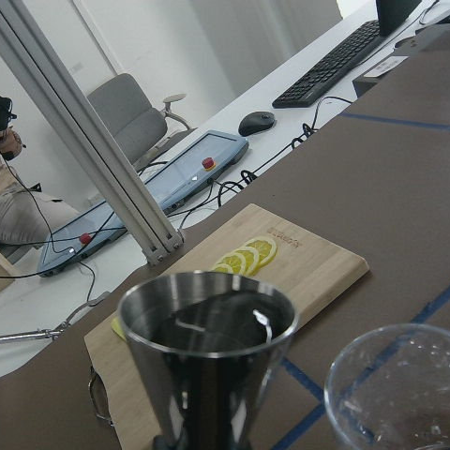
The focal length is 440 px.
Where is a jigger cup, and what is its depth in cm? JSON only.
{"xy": [199, 382], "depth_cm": 17.5}
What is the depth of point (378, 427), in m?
0.185
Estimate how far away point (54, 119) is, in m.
0.589
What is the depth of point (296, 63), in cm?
142.3
